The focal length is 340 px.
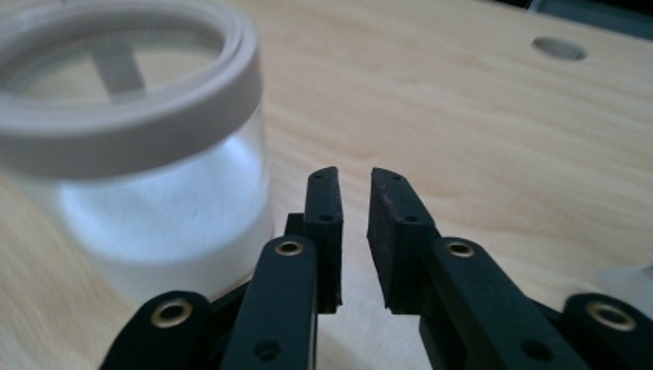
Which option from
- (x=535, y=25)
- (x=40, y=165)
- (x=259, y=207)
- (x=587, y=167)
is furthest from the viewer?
(x=535, y=25)

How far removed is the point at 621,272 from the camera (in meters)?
0.159

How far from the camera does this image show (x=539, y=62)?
11.92 inches

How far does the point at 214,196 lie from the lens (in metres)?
0.104

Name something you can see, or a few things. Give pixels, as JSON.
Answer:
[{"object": "glass jar", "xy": [147, 178]}]

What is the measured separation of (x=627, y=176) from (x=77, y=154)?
0.274 meters

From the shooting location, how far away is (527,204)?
0.605ft

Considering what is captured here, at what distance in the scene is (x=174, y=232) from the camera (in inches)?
4.06

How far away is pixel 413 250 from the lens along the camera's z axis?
0.247 feet

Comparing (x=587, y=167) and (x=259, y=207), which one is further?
(x=587, y=167)

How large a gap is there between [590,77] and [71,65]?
0.366 meters

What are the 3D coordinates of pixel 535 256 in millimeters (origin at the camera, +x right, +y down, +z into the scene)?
(102, 35, 162)

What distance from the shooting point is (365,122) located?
226 millimetres

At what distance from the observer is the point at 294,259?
67mm

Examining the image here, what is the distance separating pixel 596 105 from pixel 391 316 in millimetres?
249

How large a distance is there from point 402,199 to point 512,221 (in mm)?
121

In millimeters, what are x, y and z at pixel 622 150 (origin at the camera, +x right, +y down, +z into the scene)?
(198, -23, 222)

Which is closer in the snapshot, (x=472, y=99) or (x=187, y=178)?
(x=187, y=178)
